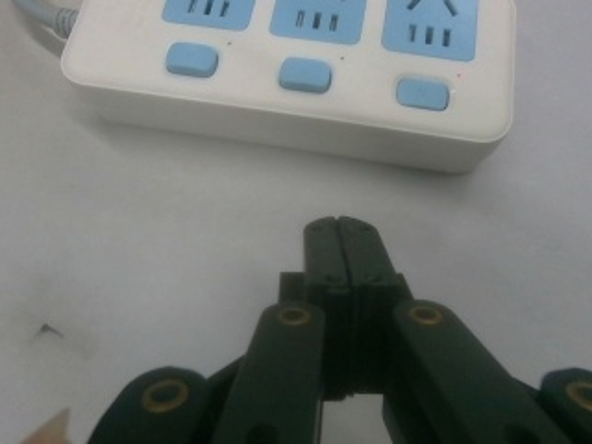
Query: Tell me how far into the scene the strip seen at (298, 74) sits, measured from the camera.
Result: Approx. 5.6 inches.
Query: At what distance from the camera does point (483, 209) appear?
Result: Approx. 6.3 inches.
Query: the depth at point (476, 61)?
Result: Approx. 5.7 inches.
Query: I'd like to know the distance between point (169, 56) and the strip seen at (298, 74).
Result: Approx. 1.9 inches.
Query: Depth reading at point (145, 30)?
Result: Approx. 6.0 inches.
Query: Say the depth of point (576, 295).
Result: Approx. 5.9 inches.
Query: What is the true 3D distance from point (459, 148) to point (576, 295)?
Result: Approx. 2.8 inches.
